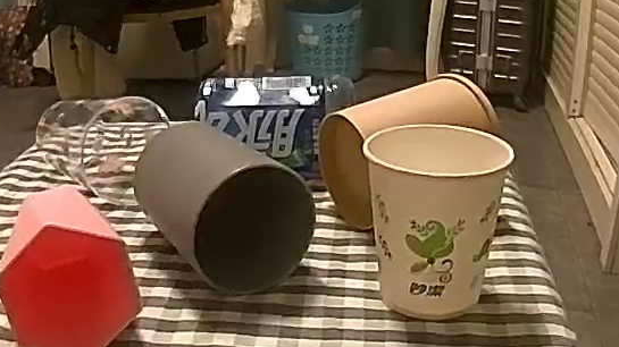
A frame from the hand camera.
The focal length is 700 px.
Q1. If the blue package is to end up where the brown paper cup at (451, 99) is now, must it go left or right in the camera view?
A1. right

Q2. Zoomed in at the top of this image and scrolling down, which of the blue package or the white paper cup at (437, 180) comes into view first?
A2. the blue package

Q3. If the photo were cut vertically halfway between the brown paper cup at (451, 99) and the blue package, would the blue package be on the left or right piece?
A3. left

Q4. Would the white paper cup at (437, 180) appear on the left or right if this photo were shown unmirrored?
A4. right

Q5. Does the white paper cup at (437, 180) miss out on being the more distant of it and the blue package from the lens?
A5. yes

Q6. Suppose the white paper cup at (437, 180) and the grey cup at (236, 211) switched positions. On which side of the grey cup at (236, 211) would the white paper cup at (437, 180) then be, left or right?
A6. left

